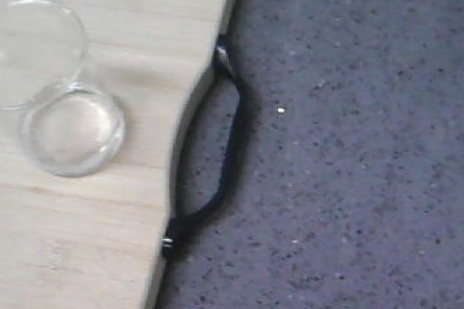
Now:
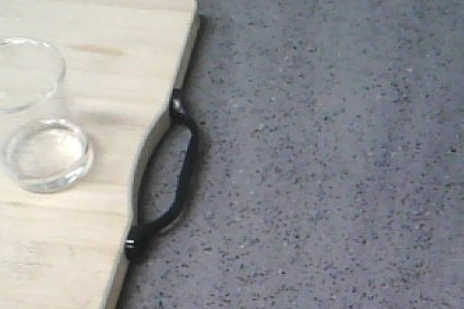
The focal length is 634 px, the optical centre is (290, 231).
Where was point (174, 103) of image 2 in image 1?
[219, 52]
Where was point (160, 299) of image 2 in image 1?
[201, 305]
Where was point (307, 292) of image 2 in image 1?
[368, 303]
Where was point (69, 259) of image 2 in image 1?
[99, 261]
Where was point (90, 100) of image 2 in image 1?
[118, 50]
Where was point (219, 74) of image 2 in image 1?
[273, 8]
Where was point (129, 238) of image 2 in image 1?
[166, 236]
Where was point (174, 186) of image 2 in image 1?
[218, 162]
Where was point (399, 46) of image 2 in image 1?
out of view
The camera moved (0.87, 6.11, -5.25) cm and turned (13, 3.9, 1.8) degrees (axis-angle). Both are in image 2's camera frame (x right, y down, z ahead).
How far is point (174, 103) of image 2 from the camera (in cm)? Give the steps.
Same point in image 1: (219, 52)
Lens distortion: small
Without the rotation = (219, 52) rotated by (-13, -3.9, -1.8) degrees = (175, 202)
Parallax in y = 202 - 103 = 99 px
Pixels from centre = 202 - 231 = -29 px
Depth = (focal length * move down - pixels from centre * move ahead) / parallax = (634 * 6.11 - (-29) * (-5.25)) / 99 = (3873.74 - 152.25) / 99 = 3721.49 / 99 = 37.6 cm
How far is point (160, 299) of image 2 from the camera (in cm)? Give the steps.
Same point in image 1: (201, 305)
Lens distortion: small
Without the rotation = (201, 305) rotated by (-13, -3.9, -1.8) degrees = (155, 463)
Parallax in y = 463 - 299 = 164 px
Pixels from centre = 463 - 231 = 232 px
Depth = (focal length * move down - pixels from centre * move ahead) / parallax = (634 * 6.11 - 232 * (-5.25)) / 164 = (3873.74 - (-1218)) / 164 = 5091.74 / 164 = 31.0 cm
